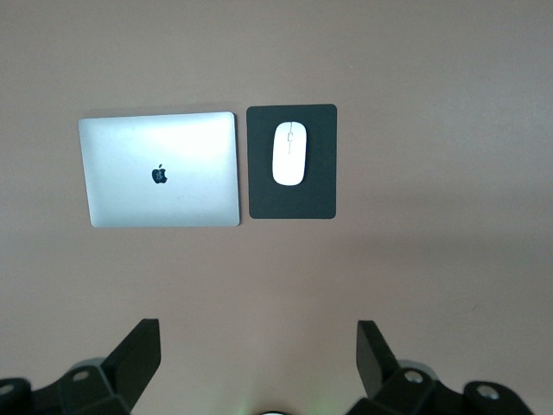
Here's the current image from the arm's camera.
Which is the smaller object in reality, the mouse or the laptop? Return JSON.
=> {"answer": "mouse"}
Does the laptop have to shift right or left so it's in the horizontal middle of the photo? Return JSON.
=> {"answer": "right"}
Express, in the camera's frame, the shift needed to bring the laptop located at (160, 170) to the location of the mouse located at (290, 134): left/right, up/down, forward/back. (Unit: centimetres) Count right and down and forward as positive. Return JSON.
=> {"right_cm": 24.6, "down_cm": -6.0, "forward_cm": -3.8}
